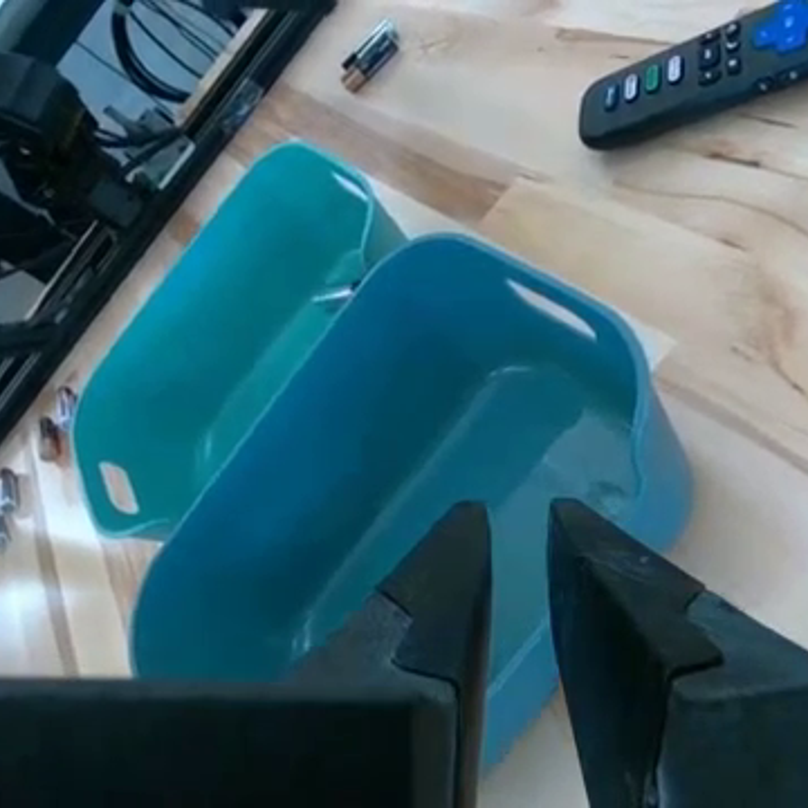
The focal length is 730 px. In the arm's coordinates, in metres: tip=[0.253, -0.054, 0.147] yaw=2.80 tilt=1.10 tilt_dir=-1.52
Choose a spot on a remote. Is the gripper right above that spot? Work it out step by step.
Remote: at (784, 43)
Going straight down, the gripper lands at: (802, 715)
Gap right in the image ~ 0.068 m (measured parallel to the ground, though from here the point appears left of the landing spot)
Gap up in the image ~ 0.243 m
Image right, in the arm's axes = (cos(yaw), sin(yaw)) = (cos(2.80), sin(2.80)) = (-0.942, 0.335)
Image up, in the arm's axes = (-sin(yaw), cos(yaw)) = (-0.335, -0.942)
Move = gap right * image right + gap up * image up = 0.068 * (-0.942, 0.335) + 0.243 * (-0.335, -0.942) = (-0.145, -0.206) m
Goal = tip + move = (0.253, -0.054) + (-0.145, -0.206) = (0.108, -0.260) m
Length of the move = sqrt((-0.145)**2 + (-0.206)**2) = 0.252 m
Lined up (within 0.02 m)? 0.252 >= 0.02, so no
